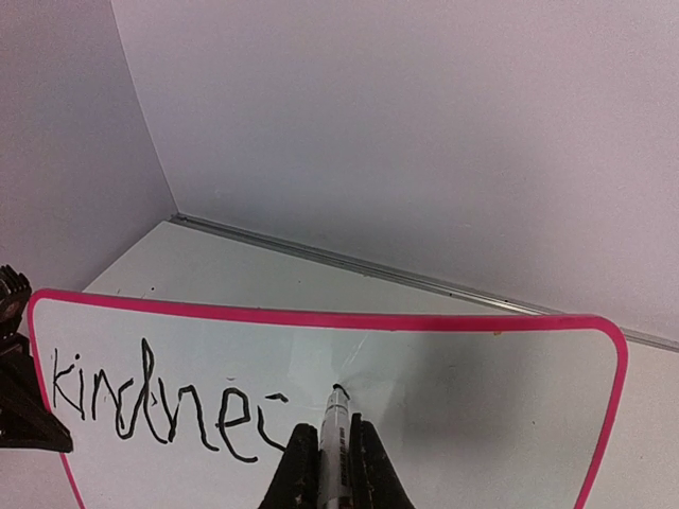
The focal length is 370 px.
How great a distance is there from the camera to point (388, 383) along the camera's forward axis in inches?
5.78

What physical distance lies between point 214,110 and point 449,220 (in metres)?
0.394

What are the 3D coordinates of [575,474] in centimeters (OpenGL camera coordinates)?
(12.4, -11.1, -13.3)

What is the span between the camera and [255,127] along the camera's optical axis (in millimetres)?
518

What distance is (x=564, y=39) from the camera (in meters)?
0.252

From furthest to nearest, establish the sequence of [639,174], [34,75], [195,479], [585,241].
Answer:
[34,75], [585,241], [639,174], [195,479]

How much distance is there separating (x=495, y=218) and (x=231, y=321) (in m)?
0.368

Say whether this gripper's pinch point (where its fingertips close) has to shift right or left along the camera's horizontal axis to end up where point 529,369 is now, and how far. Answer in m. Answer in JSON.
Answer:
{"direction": "right", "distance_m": 0.082}

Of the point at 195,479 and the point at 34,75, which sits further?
the point at 34,75

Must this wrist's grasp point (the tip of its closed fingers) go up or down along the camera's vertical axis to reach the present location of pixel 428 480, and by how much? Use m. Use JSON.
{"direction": "down", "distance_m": 0.056}

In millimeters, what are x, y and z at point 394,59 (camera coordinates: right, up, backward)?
(69, 214, -357)

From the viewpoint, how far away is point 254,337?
15.6cm

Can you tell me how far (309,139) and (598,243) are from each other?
1.313ft

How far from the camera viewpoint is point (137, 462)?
0.180 metres

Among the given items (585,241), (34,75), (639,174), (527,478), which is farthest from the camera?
(34,75)

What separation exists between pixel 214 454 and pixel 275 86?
1.440ft

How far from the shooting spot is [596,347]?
129 mm

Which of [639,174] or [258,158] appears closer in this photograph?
[639,174]

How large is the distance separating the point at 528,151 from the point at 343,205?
0.274m

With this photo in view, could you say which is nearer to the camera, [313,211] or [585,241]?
[585,241]

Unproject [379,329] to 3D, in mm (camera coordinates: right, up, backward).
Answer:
(19, -30, -146)

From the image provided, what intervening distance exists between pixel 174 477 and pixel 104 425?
0.056 m

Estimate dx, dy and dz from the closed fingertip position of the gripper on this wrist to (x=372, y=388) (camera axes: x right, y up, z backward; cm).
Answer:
(1.5, -0.5, -5.4)

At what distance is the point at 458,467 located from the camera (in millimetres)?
144

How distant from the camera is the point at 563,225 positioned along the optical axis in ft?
1.223

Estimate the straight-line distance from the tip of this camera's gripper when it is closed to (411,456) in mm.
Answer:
75

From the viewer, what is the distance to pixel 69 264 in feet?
1.860
